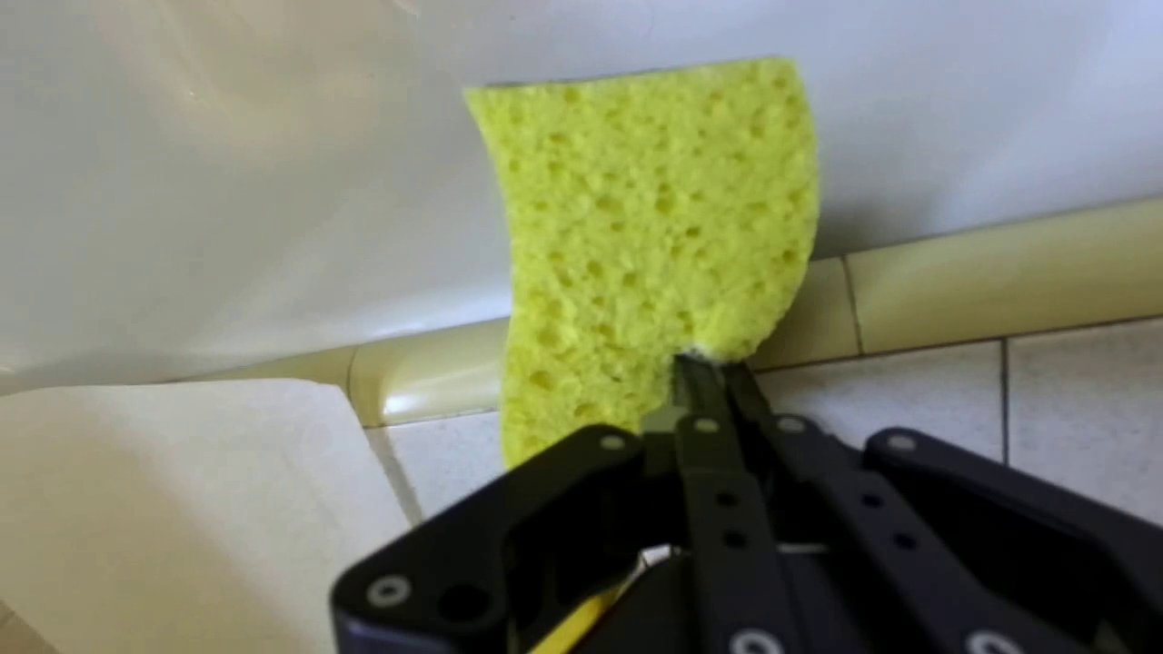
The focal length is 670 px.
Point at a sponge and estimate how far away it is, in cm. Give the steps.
Position in the image: (645, 218)
Edges: (636, 74), (669, 393)
Apparent size = sqrt((669 - 636)**2 + (393 - 74)**2) = 321 px
Actual size ~ 7.3 cm
Distance from the camera = focal length * actual size / apparent size = 670 * 7.3 / 321 = 15.2 cm
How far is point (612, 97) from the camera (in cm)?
14.1
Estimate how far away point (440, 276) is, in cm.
35.1
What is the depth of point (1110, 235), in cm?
15.2
